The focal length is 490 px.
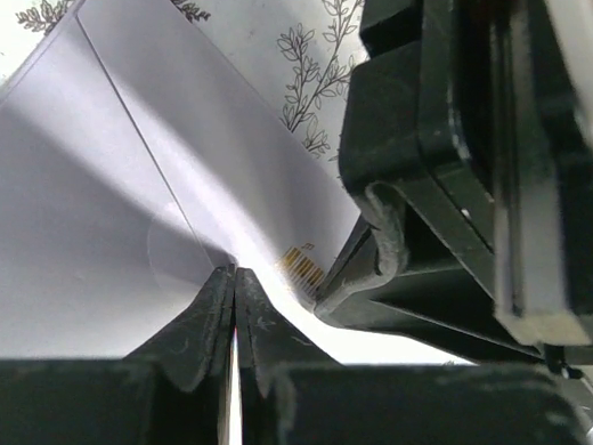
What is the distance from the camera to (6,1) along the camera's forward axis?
0.093m

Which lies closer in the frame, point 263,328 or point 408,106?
point 408,106

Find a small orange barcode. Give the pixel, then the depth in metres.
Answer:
(306,266), 0.170 metres

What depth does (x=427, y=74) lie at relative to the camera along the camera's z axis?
63 mm

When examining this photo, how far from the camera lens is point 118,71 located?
0.364 ft

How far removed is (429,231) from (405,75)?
0.032 meters

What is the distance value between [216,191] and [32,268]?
0.053 metres

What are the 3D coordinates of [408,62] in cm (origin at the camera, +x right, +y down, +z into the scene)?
(1.5, -2.2, 6.8)

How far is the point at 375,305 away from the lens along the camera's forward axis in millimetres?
144

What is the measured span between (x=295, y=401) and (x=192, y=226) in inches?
4.34

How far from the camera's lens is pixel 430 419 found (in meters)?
0.033

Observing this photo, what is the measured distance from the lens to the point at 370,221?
77mm

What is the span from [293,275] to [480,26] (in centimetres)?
11.1

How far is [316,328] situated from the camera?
18.4 cm

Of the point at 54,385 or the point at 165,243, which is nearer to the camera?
the point at 54,385

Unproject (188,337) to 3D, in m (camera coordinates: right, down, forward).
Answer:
(-0.020, 0.021, 0.089)

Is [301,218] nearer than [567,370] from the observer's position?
No

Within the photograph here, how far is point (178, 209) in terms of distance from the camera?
134 mm
